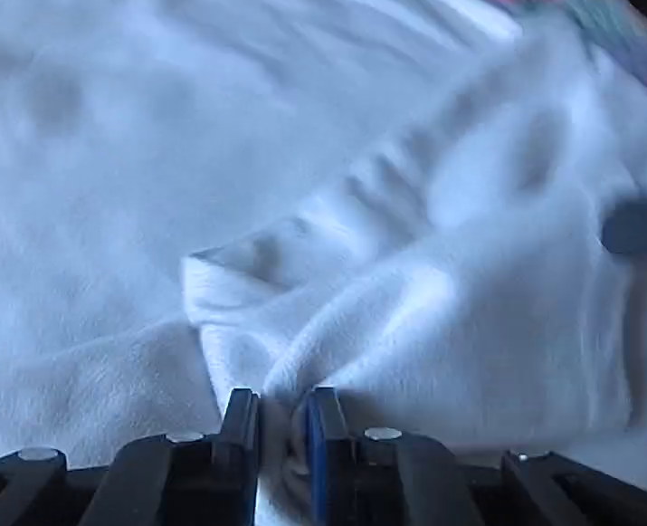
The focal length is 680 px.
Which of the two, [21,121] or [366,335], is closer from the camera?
[366,335]

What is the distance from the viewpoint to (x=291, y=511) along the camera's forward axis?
141mm

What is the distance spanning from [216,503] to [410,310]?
0.292 ft

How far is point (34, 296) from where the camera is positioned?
189mm

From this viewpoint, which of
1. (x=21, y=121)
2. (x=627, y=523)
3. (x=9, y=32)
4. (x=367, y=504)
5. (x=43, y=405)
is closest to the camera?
(x=627, y=523)

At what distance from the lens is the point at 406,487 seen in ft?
0.286

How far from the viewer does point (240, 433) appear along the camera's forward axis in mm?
113

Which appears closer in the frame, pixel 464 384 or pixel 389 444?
pixel 389 444

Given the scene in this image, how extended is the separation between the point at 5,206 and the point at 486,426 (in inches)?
6.46

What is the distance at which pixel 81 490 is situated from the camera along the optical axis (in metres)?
0.087

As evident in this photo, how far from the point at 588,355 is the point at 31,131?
0.207m

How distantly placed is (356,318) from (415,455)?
74 mm

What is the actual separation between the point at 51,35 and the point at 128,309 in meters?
0.155

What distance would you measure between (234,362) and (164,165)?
0.102 meters

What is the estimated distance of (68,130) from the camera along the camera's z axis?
0.239 meters

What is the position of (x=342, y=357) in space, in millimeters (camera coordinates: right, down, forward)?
(5, 23, 164)

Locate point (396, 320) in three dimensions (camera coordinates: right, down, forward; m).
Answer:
(0.019, 0.015, 0.172)

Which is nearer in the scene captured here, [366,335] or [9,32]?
[366,335]

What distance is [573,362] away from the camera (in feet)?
0.610

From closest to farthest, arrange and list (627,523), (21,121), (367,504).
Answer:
(627,523)
(367,504)
(21,121)

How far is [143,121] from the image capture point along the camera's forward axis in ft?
0.827

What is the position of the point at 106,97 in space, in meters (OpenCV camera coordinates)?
(-0.086, -0.066, 0.256)

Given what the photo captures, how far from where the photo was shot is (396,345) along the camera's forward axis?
0.166 meters
